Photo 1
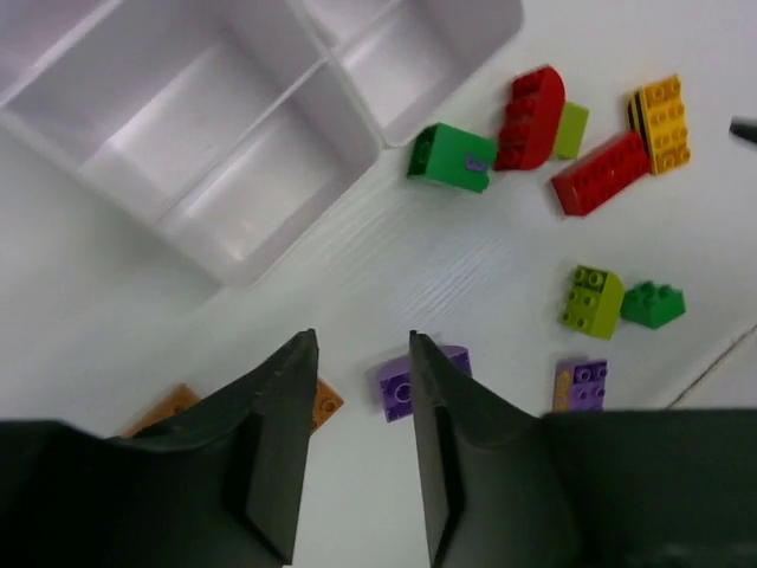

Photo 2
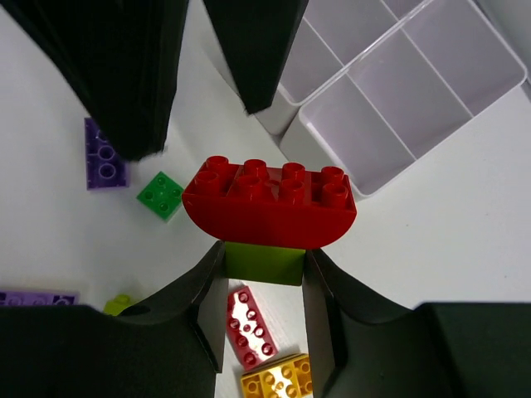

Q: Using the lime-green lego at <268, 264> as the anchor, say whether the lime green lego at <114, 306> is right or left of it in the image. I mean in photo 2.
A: Left.
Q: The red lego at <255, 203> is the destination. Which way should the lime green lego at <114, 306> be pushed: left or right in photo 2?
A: Right.
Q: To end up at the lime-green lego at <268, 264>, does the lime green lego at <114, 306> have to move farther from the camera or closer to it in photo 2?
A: Closer.
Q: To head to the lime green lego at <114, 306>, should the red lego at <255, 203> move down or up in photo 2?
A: Down.
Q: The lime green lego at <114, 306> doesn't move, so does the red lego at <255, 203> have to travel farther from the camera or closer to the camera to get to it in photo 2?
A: Farther.
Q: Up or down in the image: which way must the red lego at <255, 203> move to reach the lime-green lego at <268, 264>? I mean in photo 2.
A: Down.
